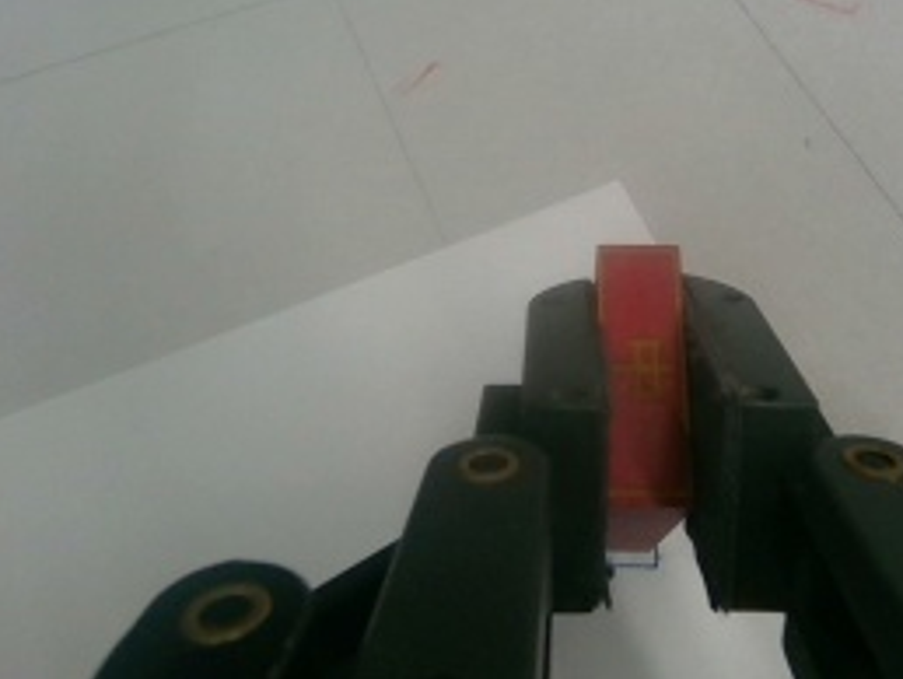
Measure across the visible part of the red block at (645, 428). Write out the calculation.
Real span ≈ 4.0 cm
Edge pixels: (637, 245), (651, 549)
Apparent span = √((651 - 637)² + (549 - 245)²) = 304 px
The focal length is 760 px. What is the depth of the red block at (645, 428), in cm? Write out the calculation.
Distance from the camera = focal length · real span / apparent span = 760 · 4.0 / 304 = 10.0 cm
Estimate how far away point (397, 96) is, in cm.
17.7
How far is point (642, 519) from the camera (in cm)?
9.0
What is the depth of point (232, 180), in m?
0.167
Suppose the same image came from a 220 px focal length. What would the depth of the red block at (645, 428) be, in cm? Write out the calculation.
Distance from the camera = focal length · real span / apparent span = 220 · 4.0 / 304 = 2.9 cm
